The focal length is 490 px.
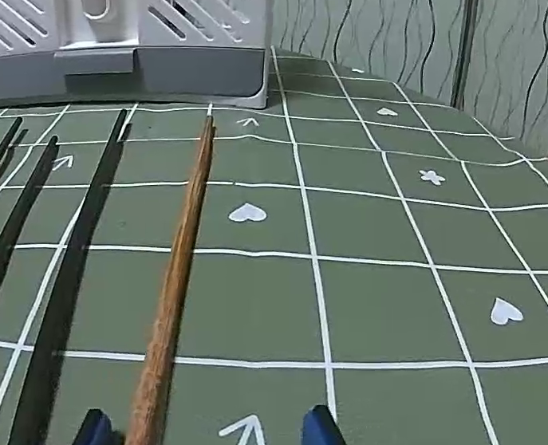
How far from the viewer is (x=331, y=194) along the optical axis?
0.736 ft

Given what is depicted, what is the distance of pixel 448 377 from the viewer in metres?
0.141

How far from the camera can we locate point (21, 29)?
0.282 m

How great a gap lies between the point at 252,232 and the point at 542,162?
19.8cm

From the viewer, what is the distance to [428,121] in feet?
1.082

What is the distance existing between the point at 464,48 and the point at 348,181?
44.5 centimetres

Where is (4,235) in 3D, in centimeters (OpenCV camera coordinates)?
(-10.9, 0.2, 17.8)

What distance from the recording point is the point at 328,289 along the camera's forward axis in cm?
17.1

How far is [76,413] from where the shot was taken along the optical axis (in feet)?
0.390

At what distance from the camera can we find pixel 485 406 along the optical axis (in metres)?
0.132

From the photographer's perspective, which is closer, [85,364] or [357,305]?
[85,364]

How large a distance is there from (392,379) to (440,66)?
0.554 metres

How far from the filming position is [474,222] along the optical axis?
0.221 metres

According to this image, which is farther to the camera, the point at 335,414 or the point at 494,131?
the point at 494,131

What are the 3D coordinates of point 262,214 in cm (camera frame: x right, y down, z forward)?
(-0.5, -0.4, 20.4)

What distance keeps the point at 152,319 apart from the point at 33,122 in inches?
7.83

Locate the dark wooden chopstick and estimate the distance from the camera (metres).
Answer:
[170,306], 0.155 metres

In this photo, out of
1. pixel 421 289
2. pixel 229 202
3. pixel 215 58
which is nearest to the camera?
pixel 421 289
